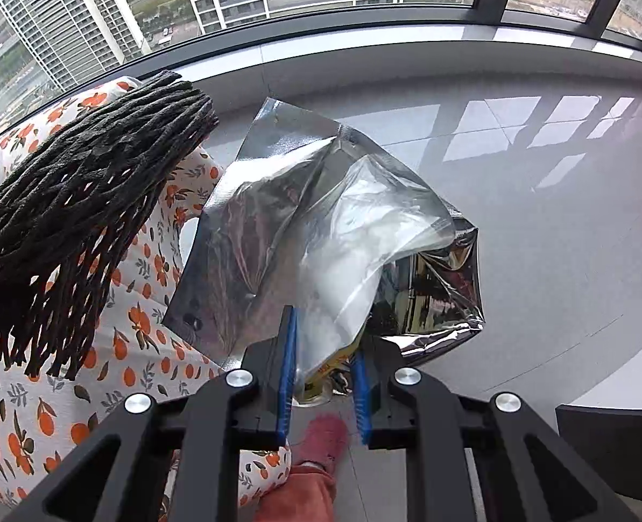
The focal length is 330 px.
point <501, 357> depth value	77.8 centimetres
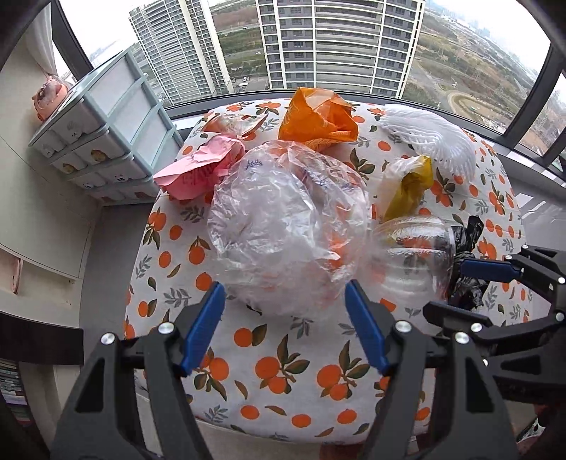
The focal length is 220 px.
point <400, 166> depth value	19.8 centimetres
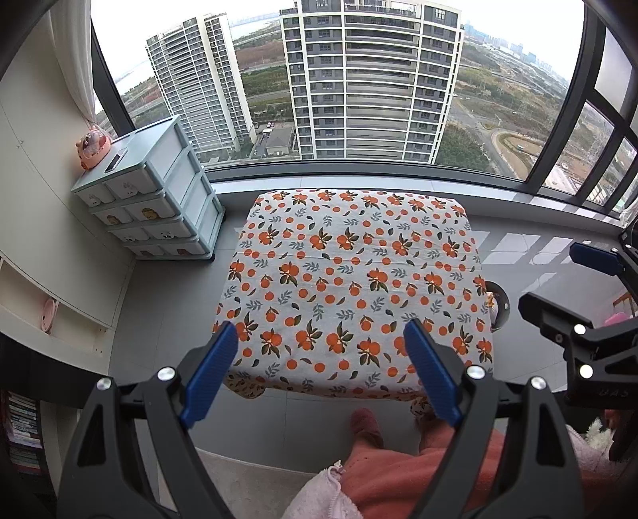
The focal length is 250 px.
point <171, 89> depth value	96.6 centimetres
